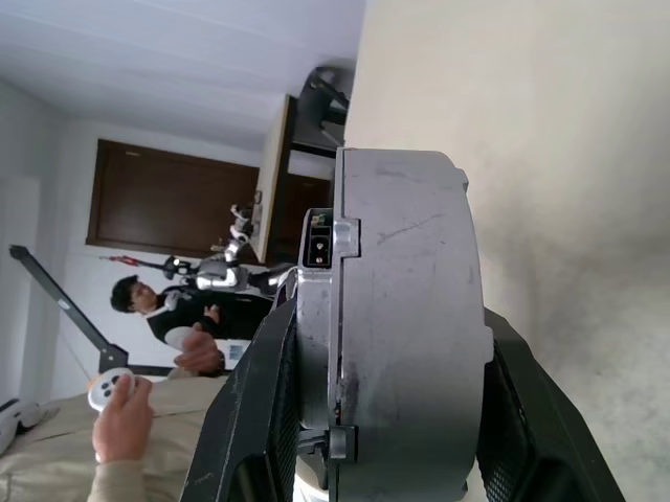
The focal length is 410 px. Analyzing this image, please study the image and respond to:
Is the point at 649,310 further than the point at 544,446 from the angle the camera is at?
Yes

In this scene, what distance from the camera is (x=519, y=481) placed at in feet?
0.201

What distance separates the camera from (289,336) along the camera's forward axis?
0.255 ft

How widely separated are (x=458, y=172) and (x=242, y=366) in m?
0.058

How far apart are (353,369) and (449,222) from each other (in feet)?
0.108

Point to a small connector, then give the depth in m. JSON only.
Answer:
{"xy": [319, 242], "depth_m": 0.090}

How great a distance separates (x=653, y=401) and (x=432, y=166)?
0.145m

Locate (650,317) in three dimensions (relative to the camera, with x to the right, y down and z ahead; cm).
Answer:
(12.7, 2.6, 16.1)

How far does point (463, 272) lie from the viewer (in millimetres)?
73

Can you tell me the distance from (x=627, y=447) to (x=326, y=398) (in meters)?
0.159

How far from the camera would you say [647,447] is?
15.9 cm

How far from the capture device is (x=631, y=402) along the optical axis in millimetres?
165

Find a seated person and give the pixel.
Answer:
(158,309)

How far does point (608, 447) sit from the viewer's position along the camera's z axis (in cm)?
17.3

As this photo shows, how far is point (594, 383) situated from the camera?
0.182 metres

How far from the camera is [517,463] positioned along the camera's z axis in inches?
2.43

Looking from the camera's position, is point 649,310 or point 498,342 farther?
point 649,310

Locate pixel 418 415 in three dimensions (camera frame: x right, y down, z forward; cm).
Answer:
(1.4, 2.7, 6.8)

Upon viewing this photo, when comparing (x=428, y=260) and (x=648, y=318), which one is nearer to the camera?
(x=428, y=260)
